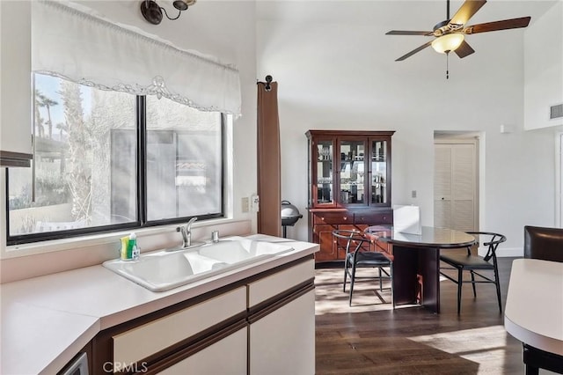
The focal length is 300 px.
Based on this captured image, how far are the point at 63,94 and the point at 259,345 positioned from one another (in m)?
1.58

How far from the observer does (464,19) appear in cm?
236

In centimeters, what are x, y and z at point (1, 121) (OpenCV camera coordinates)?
(-89, -21, 96)

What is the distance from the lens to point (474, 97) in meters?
4.84

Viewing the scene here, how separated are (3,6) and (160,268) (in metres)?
1.22

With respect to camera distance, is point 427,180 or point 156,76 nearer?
point 156,76

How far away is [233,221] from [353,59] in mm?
3580

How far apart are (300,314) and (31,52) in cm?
176

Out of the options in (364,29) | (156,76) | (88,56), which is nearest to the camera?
(88,56)

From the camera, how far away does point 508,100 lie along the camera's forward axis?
4.88 m

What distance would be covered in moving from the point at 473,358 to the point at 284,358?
1.49m

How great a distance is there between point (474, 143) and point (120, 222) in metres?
6.76

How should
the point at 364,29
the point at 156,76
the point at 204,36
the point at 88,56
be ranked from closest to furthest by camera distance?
the point at 88,56, the point at 156,76, the point at 204,36, the point at 364,29

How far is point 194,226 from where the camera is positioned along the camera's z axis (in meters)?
1.97

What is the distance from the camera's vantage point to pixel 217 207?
229cm

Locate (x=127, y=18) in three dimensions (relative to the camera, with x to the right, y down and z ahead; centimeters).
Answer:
(-83, -91, 162)

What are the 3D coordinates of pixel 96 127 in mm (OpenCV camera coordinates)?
(-1037, -337, 1678)

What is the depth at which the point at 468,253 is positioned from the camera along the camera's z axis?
129 inches

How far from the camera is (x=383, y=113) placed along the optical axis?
471 cm

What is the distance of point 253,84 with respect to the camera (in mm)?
2395

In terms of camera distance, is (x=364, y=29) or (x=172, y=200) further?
(x=364, y=29)

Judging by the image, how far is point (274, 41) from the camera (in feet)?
14.3

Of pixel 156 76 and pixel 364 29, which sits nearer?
pixel 156 76
